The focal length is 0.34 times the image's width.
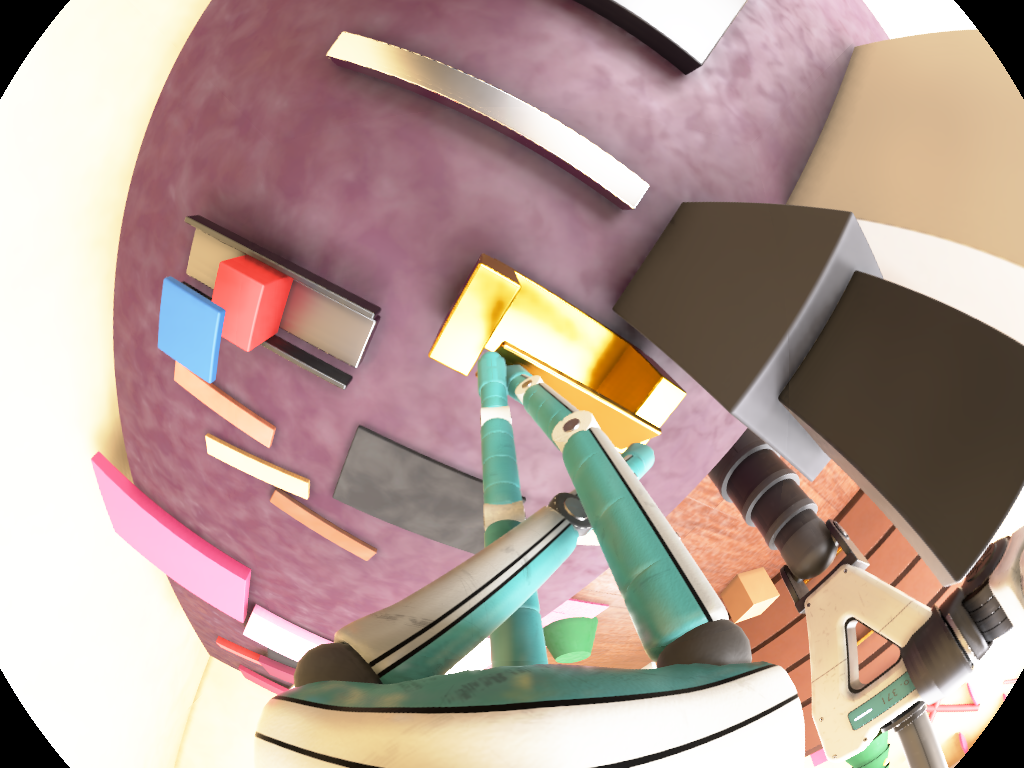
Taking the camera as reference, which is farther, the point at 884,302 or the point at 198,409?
the point at 198,409

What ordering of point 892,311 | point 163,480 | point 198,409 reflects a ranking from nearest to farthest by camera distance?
point 892,311 < point 198,409 < point 163,480

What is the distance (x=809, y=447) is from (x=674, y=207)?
0.722ft

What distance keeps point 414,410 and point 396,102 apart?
0.279 meters

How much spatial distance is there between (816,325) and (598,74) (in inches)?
9.92

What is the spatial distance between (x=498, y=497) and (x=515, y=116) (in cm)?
24.5

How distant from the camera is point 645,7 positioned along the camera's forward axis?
0.150 metres

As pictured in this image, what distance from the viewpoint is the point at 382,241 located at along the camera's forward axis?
10.25 inches

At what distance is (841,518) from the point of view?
1.841 meters

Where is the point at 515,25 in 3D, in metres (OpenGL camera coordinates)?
(0.003, 0.292, -0.181)

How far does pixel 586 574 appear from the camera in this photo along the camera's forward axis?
47.2cm

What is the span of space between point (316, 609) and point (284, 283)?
2.044 ft

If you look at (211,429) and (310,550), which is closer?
(211,429)

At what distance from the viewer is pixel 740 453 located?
1.961 feet

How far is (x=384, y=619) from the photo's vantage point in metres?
0.045

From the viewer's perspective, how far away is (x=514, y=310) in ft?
0.931

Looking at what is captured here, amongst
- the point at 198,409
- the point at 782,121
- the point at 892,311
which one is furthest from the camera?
the point at 198,409

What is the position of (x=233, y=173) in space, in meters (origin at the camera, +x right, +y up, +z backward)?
(-0.258, 0.195, -0.213)

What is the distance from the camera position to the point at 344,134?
21.6 cm

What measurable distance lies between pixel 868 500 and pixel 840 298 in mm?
3203

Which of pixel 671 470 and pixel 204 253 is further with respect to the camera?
pixel 671 470

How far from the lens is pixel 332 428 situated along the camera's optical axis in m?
0.336

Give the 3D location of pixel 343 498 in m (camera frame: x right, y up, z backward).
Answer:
(-0.199, -0.136, -0.371)
